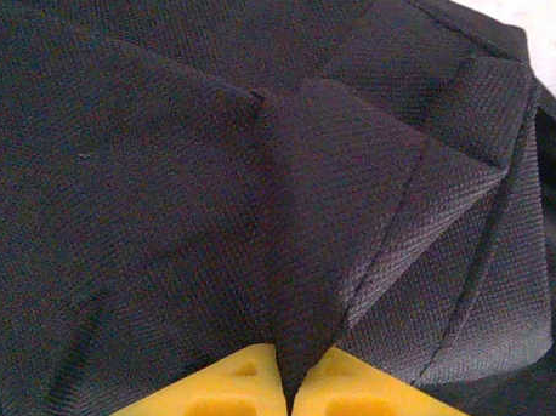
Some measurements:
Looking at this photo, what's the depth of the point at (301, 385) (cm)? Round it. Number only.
7

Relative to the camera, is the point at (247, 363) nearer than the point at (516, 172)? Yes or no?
yes

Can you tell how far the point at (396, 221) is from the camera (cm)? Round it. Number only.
9

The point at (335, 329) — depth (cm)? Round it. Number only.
8

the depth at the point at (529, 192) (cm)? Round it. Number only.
11

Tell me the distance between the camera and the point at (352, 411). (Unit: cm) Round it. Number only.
7

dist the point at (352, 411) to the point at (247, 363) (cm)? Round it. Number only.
2

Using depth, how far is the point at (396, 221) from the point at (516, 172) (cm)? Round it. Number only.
4

